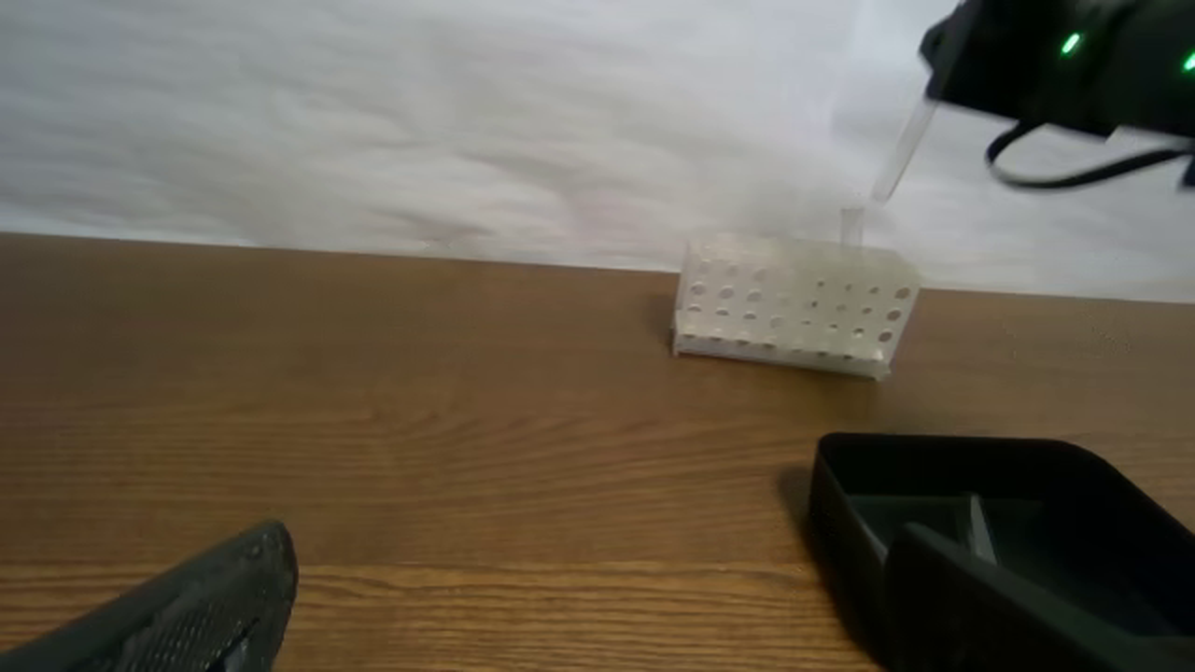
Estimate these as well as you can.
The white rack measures 10.3 centimeters across.
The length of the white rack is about 18.7 centimeters.
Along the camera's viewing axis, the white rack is 48.4 centimeters out.
